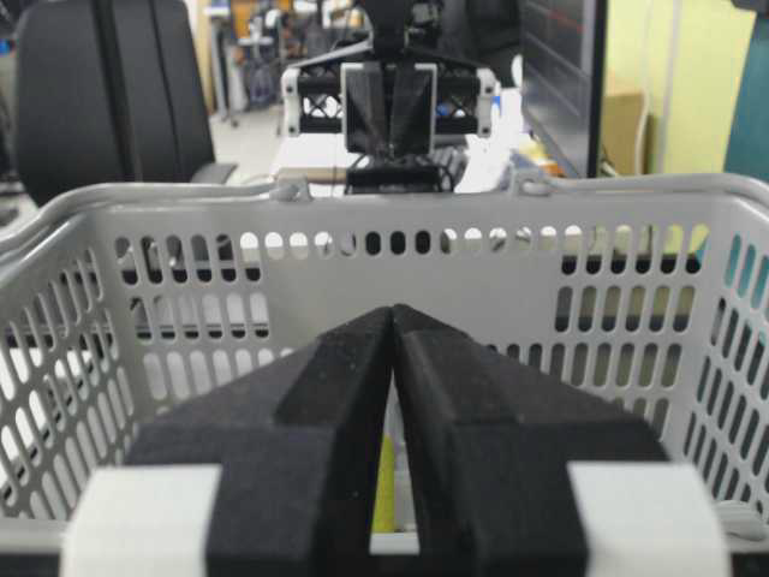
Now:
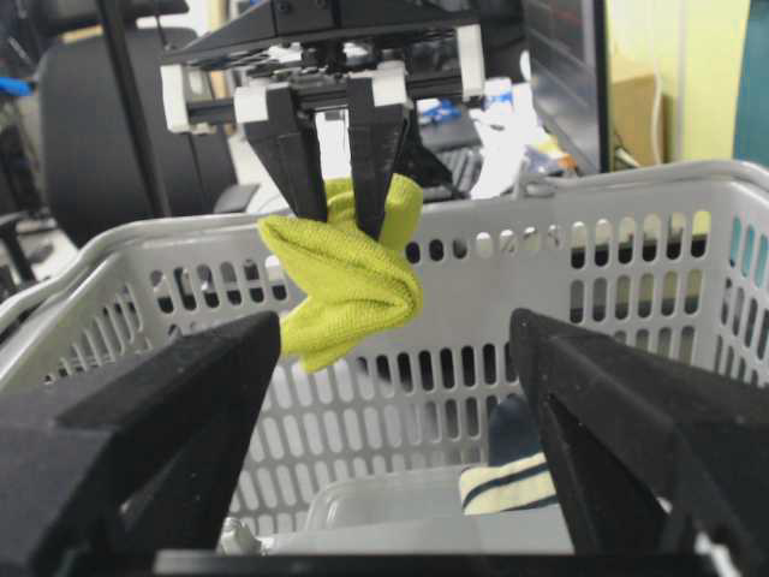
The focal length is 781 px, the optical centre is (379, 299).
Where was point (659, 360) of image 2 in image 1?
on the gripper
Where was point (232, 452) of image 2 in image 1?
on the gripper
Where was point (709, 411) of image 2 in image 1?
on the gripper
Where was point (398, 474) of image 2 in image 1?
hidden
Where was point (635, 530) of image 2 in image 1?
on the gripper
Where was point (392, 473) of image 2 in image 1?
hidden
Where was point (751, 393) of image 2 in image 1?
on the gripper
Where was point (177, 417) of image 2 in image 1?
on the gripper
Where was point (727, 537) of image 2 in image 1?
on the gripper
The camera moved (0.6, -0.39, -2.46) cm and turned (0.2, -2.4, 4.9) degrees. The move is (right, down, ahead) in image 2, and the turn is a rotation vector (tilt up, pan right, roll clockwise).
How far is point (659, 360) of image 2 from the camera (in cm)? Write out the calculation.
Match in image 1: it moves with the camera, so can't triangulate
Depth ≈ 11.4 cm
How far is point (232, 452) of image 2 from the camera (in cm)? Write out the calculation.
Match in image 1: it moves with the camera, so can't triangulate
Depth ≈ 13.0 cm
